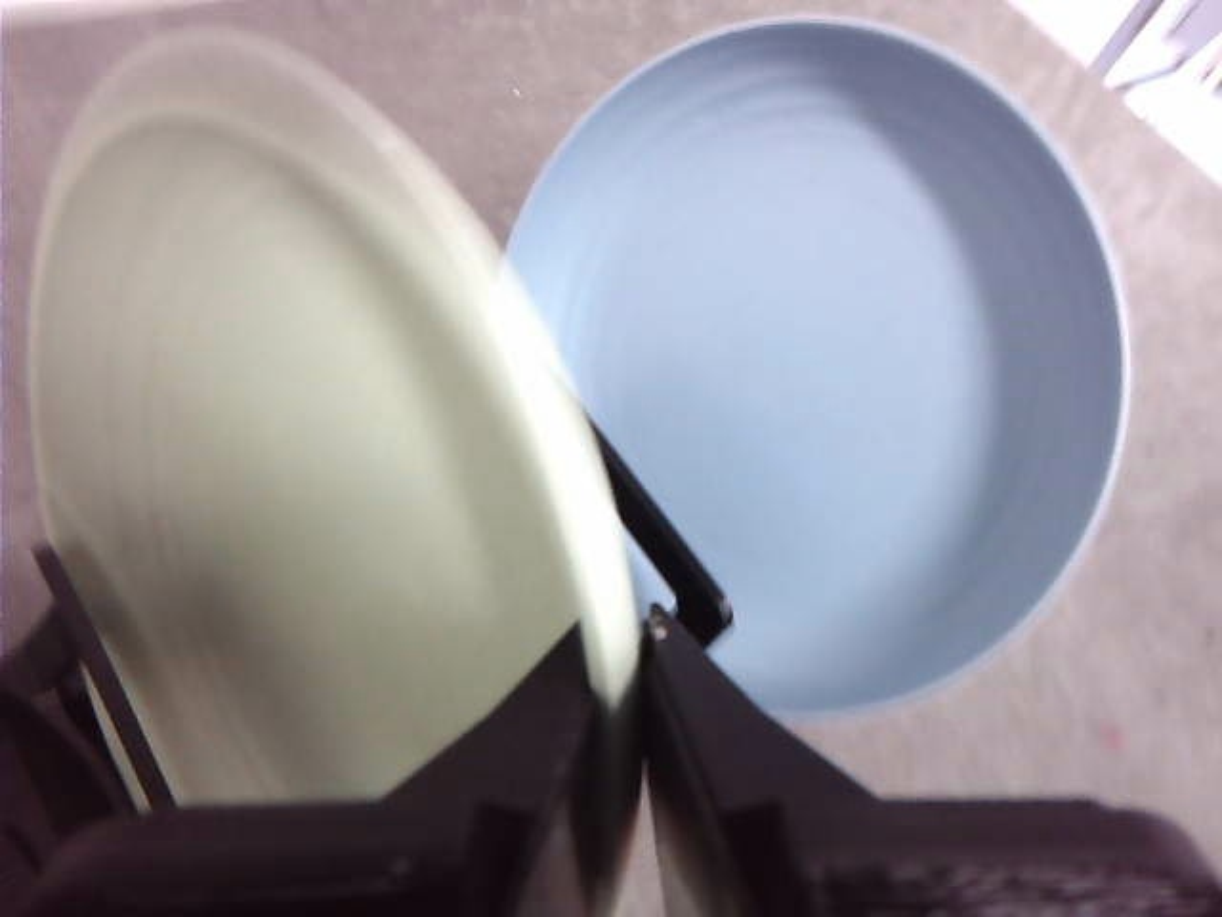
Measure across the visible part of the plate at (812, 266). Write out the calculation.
Real size ≈ 18.2 cm
Opposite edges: (700, 39), (1005, 632)
Apparent size = sqrt((1005 - 700)^2 + (632 - 39)^2) = 667 px
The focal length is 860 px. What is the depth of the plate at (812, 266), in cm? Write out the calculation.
Distance = focal length * real size / apparent size = 860 * 18.2 / 667 = 23.5 cm
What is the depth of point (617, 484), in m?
0.255
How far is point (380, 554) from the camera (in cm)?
16.0
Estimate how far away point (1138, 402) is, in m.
0.470
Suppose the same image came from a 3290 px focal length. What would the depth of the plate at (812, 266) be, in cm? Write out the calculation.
Distance = focal length * real size / apparent size = 3290 * 18.2 / 667 = 89.8 cm
